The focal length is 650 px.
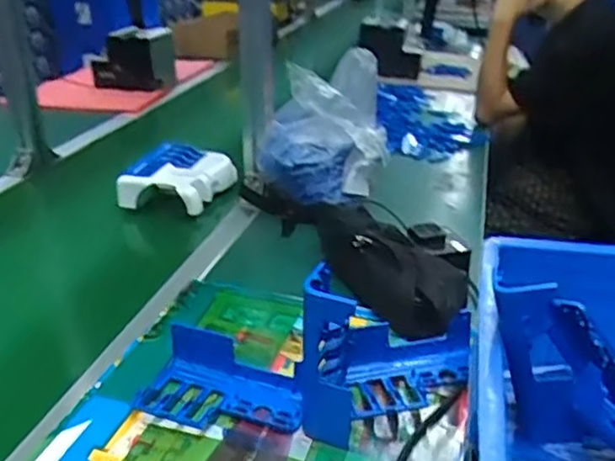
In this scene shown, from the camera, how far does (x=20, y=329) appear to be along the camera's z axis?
52.35 inches

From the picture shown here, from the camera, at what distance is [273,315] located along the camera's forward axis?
2.520ft

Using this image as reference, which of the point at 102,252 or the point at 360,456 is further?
the point at 102,252

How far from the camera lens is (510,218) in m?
1.585

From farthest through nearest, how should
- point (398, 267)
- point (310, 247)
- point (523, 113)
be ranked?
point (523, 113)
point (310, 247)
point (398, 267)

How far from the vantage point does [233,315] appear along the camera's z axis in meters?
0.765

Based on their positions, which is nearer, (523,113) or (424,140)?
(424,140)

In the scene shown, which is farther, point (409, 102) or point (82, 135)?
point (409, 102)

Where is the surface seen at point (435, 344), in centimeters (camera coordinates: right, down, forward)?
(13.5, 12.1, 68.6)

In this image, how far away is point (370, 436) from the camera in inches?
23.94

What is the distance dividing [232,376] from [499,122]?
3.901 ft

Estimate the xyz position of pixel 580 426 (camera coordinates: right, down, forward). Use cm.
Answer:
(24.3, 17.5, 57.6)

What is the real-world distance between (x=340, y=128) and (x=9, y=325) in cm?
82.1

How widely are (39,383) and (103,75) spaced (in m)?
0.829

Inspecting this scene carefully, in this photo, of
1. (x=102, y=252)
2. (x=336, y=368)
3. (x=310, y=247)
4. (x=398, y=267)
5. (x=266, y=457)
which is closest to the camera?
(x=266, y=457)

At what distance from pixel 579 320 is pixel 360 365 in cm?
21.4

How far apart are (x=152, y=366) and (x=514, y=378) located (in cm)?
36.0

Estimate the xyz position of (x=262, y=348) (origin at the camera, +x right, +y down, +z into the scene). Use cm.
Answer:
(-4.9, 12.9, 70.8)

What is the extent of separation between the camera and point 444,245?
874mm

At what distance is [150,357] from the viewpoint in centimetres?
68.2

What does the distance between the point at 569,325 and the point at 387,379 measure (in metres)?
0.182

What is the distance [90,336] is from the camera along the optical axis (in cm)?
136.3

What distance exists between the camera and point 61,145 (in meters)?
1.356
